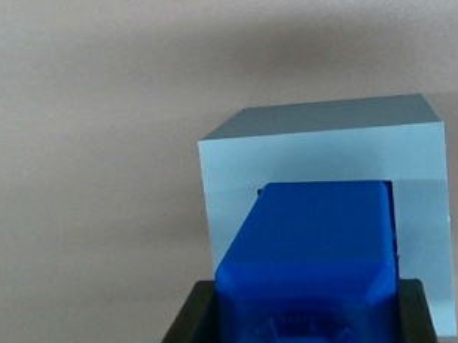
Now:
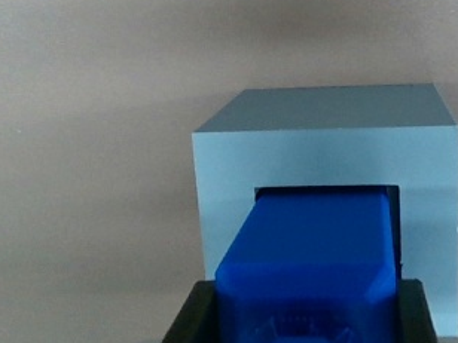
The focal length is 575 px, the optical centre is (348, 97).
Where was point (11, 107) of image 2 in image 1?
[25, 132]
